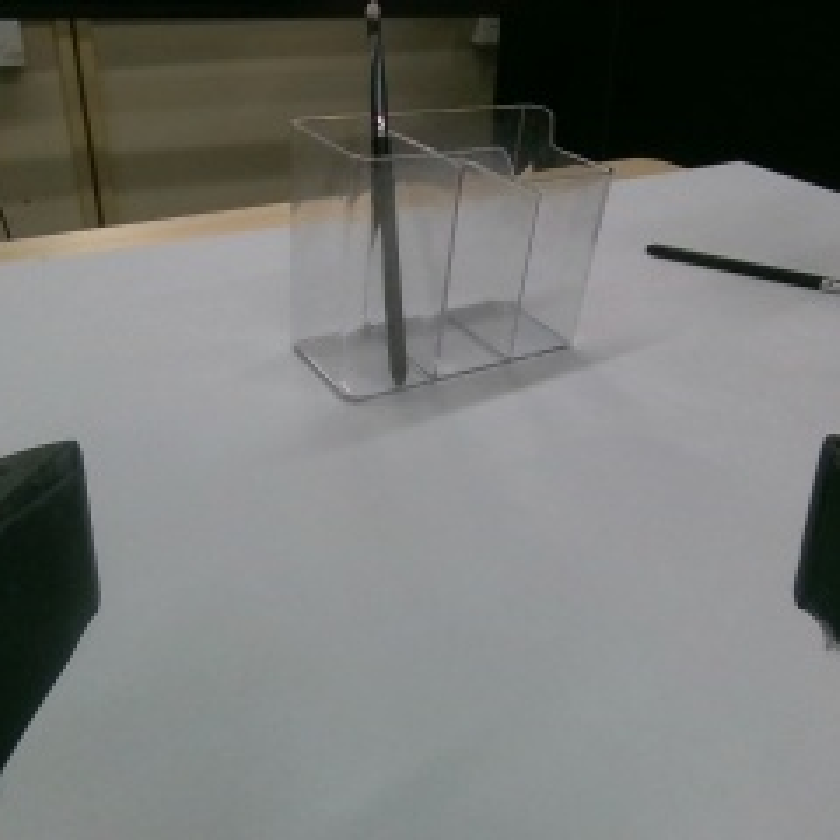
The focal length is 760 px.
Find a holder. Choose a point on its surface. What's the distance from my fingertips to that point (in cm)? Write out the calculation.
Where the fingertips would meet: at (436, 470), depth ≈ 11.4 cm
Holder: at (453, 246), depth ≈ 28.8 cm
Forward = object depth − fingertip depth = 28.8 − 11.4 = 17.4 cm
Right of the fingertips ≈ 2.1 cm
Down from the fingertips ≈ -7.3 cm
Total distance = √(forward² + right² + down²) = √(17.4² + 2.1² + (-7.3)²) = 19.0 cm
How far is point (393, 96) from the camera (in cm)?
171.5
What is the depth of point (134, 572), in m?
0.23
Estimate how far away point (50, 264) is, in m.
0.41
